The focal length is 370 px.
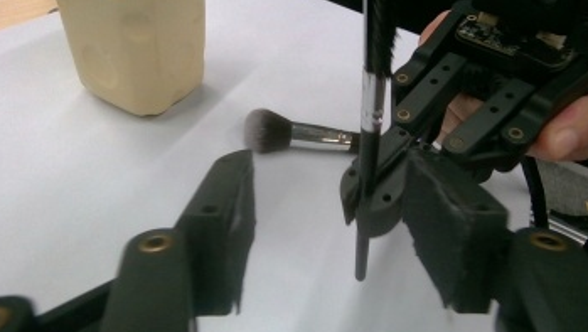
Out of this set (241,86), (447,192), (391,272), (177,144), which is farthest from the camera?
(241,86)

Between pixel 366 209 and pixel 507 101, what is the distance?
7.6 cm

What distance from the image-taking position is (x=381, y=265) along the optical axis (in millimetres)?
245

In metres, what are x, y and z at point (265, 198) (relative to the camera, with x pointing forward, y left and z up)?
(0.264, 0.021, -0.023)

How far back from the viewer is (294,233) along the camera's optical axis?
24.9 cm

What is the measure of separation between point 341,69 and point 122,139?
23.4 centimetres

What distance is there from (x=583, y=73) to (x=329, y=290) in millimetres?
169

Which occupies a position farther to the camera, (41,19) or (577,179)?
(577,179)

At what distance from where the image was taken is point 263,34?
41.8cm

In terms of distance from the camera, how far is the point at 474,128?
145 mm

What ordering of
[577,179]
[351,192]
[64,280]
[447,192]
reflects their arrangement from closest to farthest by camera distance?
[447,192] < [351,192] < [64,280] < [577,179]

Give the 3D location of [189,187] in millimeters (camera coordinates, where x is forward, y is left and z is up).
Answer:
(258, 74, -15)

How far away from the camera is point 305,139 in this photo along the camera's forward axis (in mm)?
295

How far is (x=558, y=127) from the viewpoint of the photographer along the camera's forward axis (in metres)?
0.147

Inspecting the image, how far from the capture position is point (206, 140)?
291 mm

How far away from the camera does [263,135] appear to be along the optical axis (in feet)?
0.924

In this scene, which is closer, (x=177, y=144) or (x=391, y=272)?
(x=391, y=272)

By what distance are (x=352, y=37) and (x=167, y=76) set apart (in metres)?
0.259

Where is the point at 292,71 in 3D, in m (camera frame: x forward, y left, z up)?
(0.379, 0.002, 0.098)

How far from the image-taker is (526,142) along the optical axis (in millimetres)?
137

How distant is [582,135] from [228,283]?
0.506 ft

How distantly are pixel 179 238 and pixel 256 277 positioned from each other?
161 millimetres

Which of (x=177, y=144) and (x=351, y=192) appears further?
(x=177, y=144)
